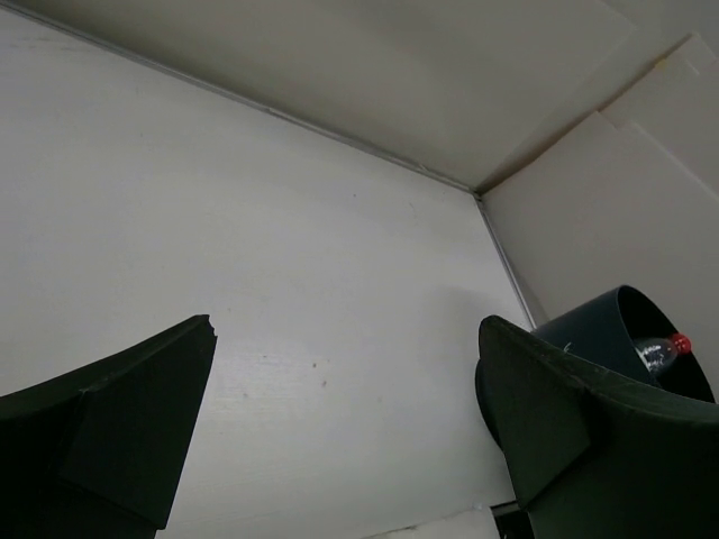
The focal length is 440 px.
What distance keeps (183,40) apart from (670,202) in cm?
96.6

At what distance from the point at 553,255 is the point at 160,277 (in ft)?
2.862

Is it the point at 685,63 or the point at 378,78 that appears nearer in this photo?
the point at 378,78

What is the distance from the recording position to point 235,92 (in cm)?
81.6

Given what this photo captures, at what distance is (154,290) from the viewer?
502 mm

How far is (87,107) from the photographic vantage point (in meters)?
0.580

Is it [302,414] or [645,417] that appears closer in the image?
[645,417]

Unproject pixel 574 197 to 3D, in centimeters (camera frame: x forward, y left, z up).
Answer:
(103.4, -50.1, 18.6)

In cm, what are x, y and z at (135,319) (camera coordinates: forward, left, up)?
(47.3, 24.6, -4.7)

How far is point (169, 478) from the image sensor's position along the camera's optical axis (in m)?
0.116

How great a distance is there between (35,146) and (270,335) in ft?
1.157

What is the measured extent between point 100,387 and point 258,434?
1.421 feet

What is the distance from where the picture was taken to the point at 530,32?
2.717ft

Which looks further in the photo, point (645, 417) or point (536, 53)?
point (536, 53)

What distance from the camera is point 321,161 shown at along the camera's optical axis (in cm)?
82.7

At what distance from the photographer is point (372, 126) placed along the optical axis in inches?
37.46

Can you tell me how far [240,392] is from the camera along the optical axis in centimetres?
50.0
